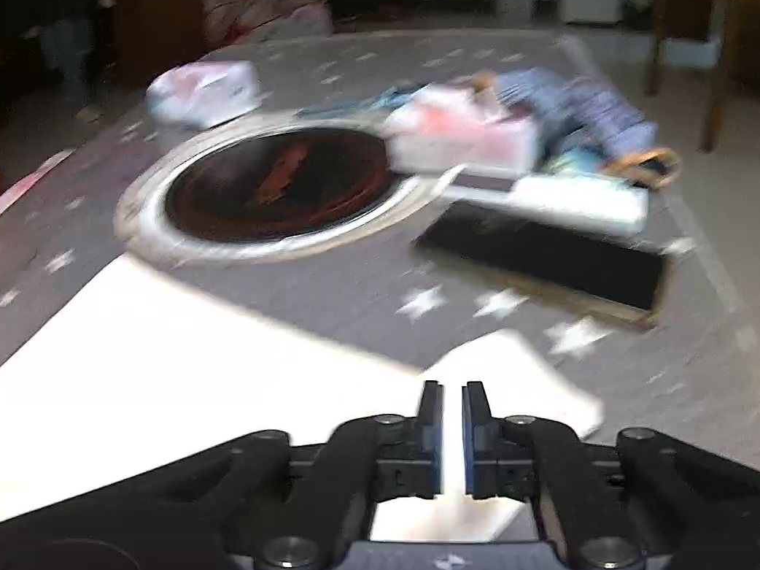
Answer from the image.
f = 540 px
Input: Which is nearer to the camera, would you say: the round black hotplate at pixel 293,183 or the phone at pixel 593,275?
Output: It's the phone.
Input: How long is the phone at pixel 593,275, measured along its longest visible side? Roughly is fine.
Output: About 6 in.
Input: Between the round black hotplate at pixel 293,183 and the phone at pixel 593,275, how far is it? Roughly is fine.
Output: Estimated: 11 in.
